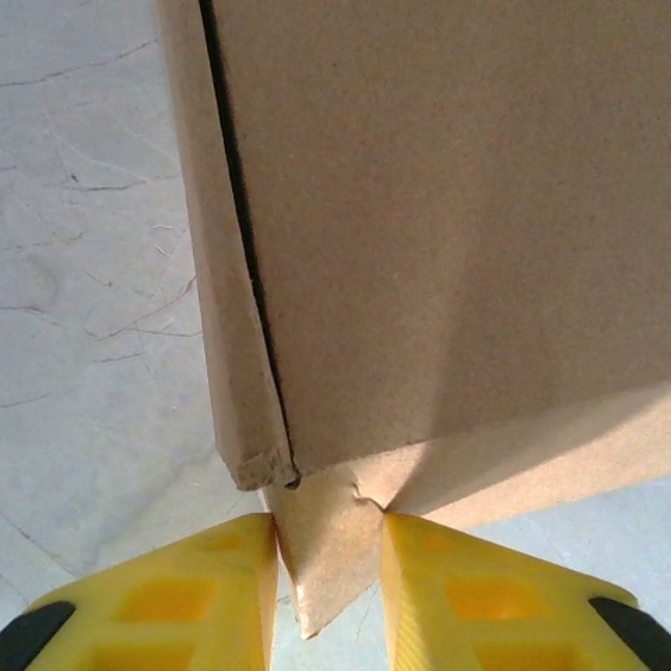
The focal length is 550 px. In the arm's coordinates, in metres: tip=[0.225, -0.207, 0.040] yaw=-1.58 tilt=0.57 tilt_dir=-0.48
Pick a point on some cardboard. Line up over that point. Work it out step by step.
Cardboard: at (485, 229)
Where the gripper would land: (327, 545)
Offset right in the image ≈ 0.016 m
Offset up in the image ≈ 0.049 m
Image right, in the arm's axes = (cos(yaw), sin(yaw)) = (cos(-1.58), sin(-1.58)) = (-0.009, -1.000)
Image up, in the arm's axes = (-sin(yaw), cos(yaw)) = (1.000, -0.009)
Move = offset right * image right + offset up * image up = 0.016 * (-0.009, -1.000) + 0.049 * (1.000, -0.009) = (0.049, -0.016) m
Target = tip + move = (0.225, -0.207) + (0.049, -0.016) = (0.274, -0.223) m
Distance to move = sqrt(0.049^2 + (-0.016)^2) = 0.052 m
Lined up to begin with (within 0.02 m)? 0.052 >= 0.02, so no
